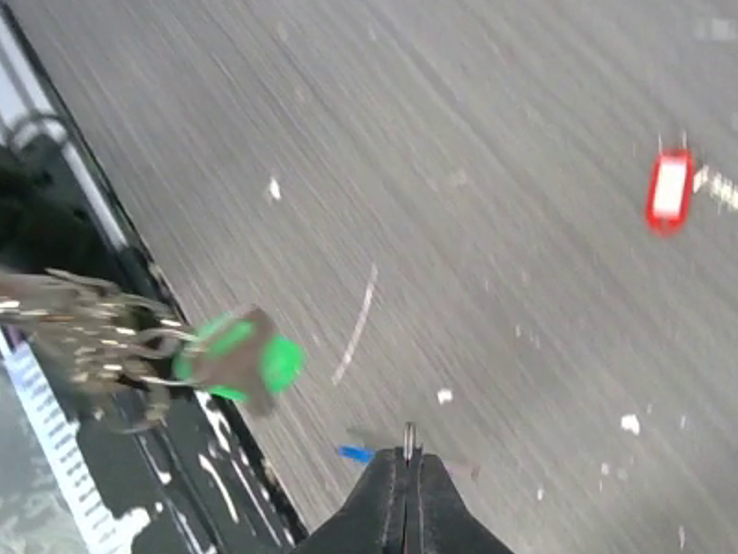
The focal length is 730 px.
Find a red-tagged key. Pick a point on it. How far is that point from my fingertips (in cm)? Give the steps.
Where the fingertips would meet: pixel (406, 465), depth ≈ 14.9 cm
Red-tagged key: pixel (670, 194), depth ≈ 41.0 cm
Forward = object depth − fingertip depth = 41.0 − 14.9 = 26.1 cm
Right of the fingertips ≈ 14.7 cm
Down from the fingertips ≈ -12.3 cm
Distance = √(forward² + right² + down²) = √(26.1² + 14.7² + (-12.3)²) = 32.4 cm
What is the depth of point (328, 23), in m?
0.51
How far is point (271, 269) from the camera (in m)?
0.48
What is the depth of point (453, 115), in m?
0.47
